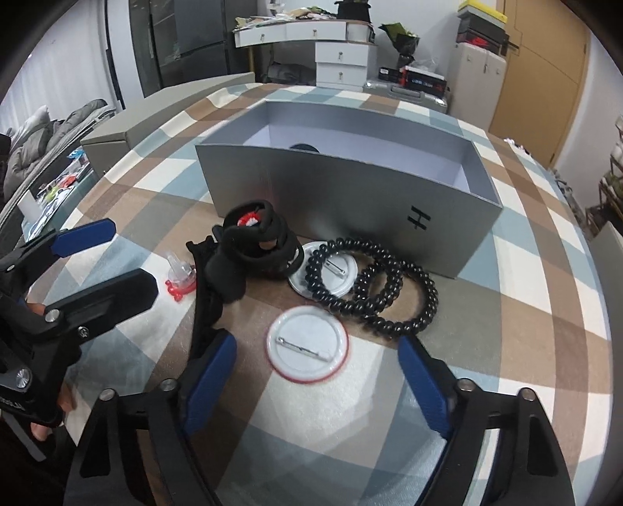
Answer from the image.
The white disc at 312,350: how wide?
~0.041 m
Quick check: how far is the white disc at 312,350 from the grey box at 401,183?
~0.094 m
